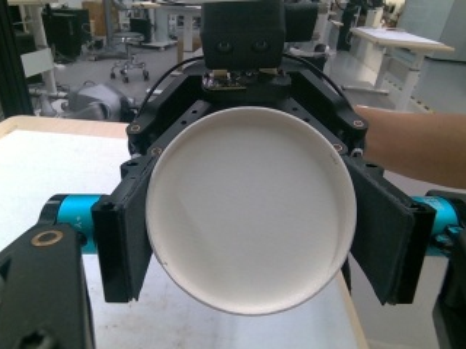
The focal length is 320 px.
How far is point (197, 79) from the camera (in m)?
0.177
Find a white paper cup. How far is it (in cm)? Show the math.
Position in the image: (251, 194)
Opposite edges: (177, 137), (324, 284)
Apparent size = √((324 - 177)² + (284 - 137)²) = 208 px
Actual size ≈ 5.6 cm
Distance from the camera = focal length × actual size / apparent size = 320 × 5.6 / 208 = 8.6 cm
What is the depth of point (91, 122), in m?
0.636
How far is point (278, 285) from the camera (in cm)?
8.4
